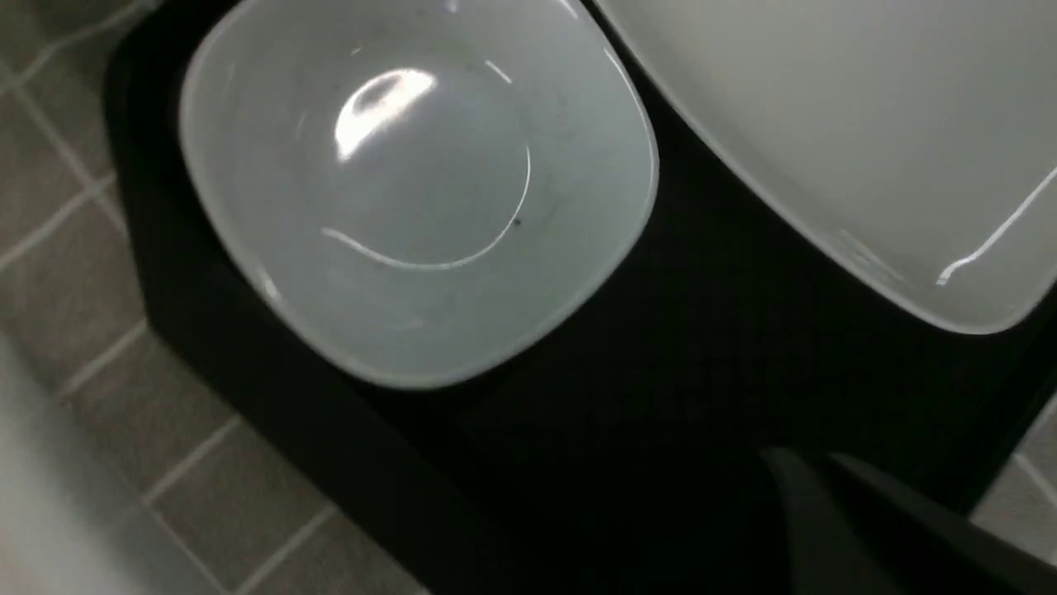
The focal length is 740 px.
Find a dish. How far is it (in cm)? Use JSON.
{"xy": [413, 191], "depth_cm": 24.0}
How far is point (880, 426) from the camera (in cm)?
26.9
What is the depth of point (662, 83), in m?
0.255
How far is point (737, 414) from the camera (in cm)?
25.8
